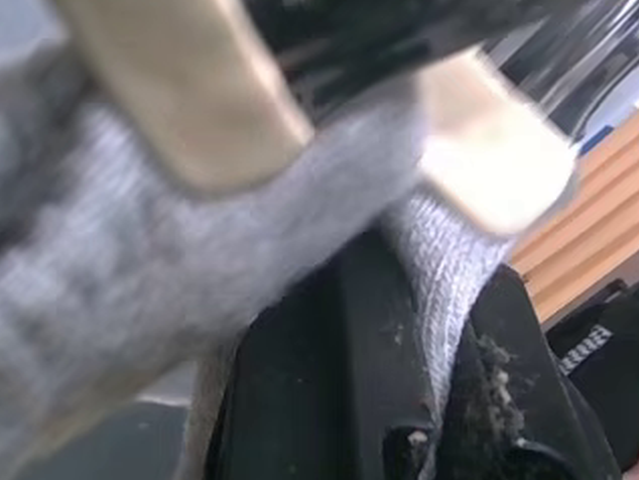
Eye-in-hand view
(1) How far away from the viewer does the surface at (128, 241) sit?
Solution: I'd estimate 60 mm.
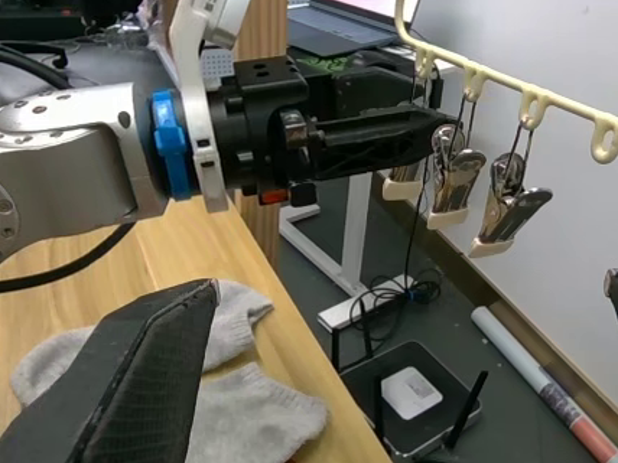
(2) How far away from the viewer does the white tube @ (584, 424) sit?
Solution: I'd estimate 1051 mm.
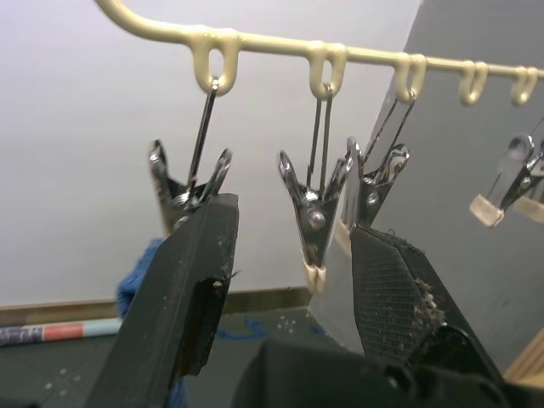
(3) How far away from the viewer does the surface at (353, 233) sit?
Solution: I'd estimate 105 mm.
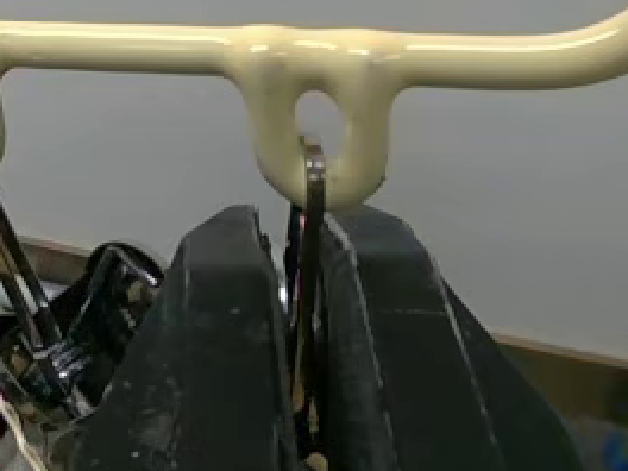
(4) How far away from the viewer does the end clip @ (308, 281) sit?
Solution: I'd estimate 91 mm.
